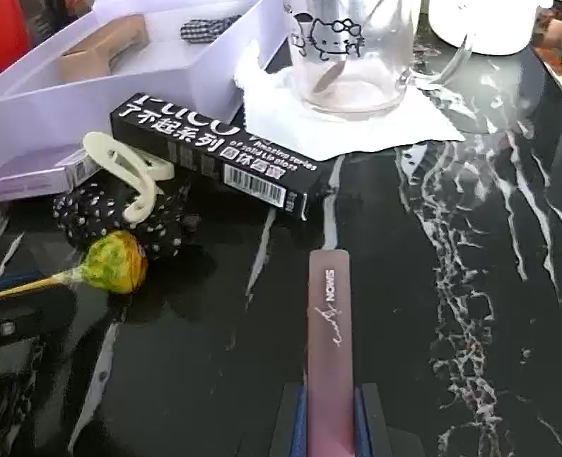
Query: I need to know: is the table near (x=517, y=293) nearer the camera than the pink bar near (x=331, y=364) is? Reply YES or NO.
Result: NO
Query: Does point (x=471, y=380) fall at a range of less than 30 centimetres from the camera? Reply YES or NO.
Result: YES
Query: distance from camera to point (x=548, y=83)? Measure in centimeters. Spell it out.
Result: Thirty centimetres
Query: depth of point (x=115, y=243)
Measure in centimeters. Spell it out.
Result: Eighteen centimetres
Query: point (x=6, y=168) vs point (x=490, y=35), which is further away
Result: Point (x=490, y=35)
